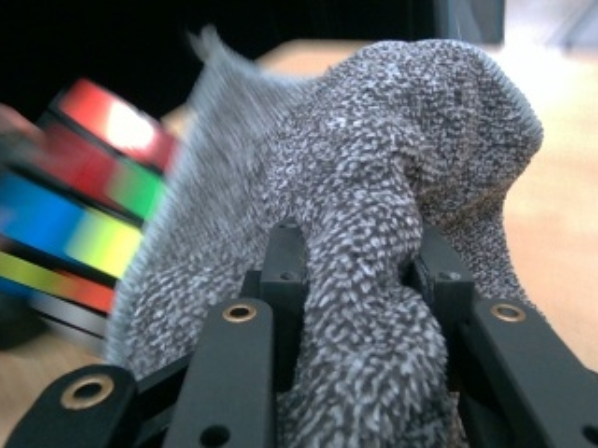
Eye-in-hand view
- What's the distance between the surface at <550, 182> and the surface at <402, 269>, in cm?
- 24.7 centimetres
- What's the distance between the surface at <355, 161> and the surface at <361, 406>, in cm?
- 5.2 centimetres
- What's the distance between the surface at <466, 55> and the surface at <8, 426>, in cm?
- 30.6 centimetres
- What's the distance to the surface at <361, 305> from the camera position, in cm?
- 7.3 centimetres
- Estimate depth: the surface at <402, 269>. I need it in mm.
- 82 millimetres
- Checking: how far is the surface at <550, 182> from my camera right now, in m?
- 0.272 metres
